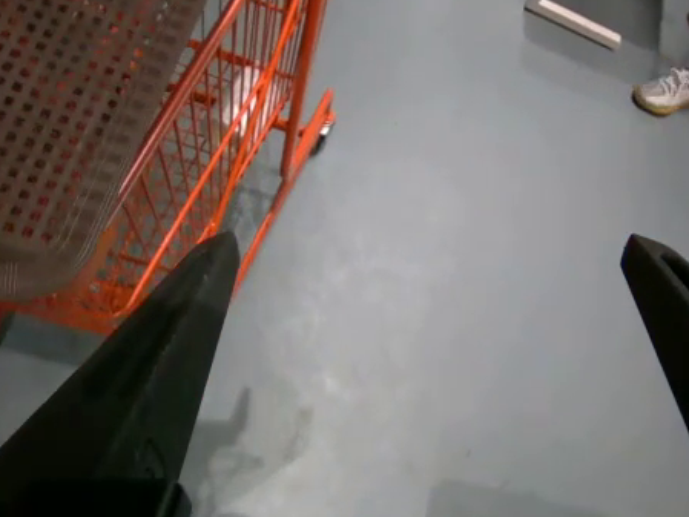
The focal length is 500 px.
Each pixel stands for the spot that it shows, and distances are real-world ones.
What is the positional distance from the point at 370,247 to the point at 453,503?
56.4 centimetres

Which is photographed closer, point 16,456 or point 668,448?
point 16,456

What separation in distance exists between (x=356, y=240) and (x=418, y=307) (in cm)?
20.2

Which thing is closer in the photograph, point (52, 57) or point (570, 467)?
point (52, 57)

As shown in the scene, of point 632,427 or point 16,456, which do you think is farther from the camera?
point 632,427

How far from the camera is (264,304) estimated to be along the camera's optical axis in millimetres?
1046

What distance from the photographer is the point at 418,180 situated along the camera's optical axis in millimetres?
1185

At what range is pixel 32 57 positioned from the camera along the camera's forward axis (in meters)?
0.341

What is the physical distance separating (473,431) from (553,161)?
2.364ft

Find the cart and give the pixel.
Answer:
(201,155)

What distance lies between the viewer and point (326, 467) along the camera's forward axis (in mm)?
980

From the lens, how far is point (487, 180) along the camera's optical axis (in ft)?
4.002

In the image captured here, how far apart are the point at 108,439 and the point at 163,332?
23mm

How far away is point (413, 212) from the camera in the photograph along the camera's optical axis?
3.806 ft

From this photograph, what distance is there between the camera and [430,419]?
1039 millimetres

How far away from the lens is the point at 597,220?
4.079 feet

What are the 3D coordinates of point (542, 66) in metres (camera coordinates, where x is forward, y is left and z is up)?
(1.355, -0.557, 0.542)

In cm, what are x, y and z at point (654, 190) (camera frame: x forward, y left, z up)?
(130.3, -86.1, 18.9)
